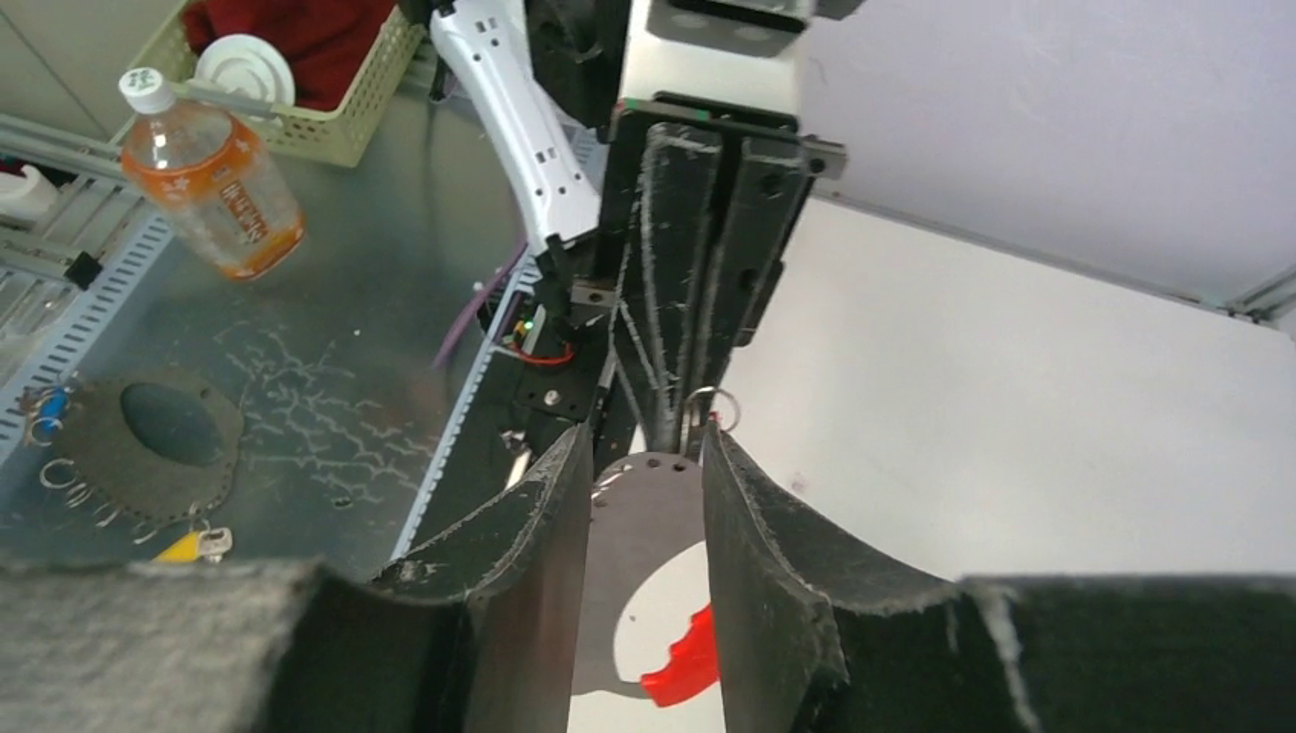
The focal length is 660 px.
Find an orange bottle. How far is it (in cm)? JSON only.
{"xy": [196, 159], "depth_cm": 51.5}
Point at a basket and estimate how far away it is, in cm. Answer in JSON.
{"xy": [307, 133], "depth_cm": 67.2}
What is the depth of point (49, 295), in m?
0.608
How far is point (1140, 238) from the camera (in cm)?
76.7
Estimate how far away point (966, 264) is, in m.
0.752
